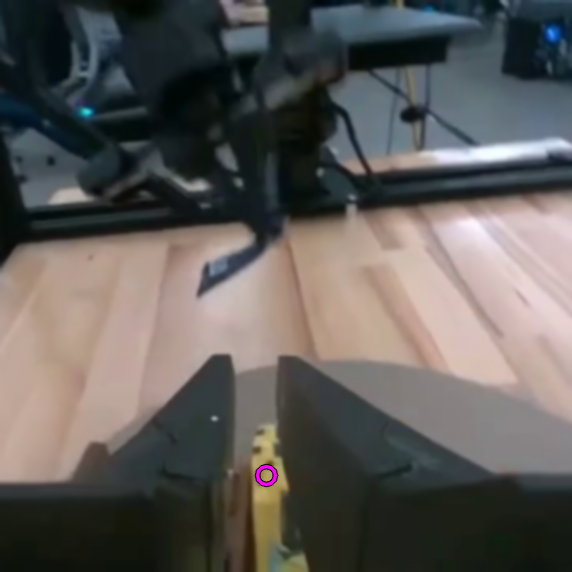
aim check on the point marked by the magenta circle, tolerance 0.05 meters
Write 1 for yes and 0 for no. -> 0
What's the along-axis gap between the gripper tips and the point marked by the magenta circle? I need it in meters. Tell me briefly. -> Still 0.103 meters.
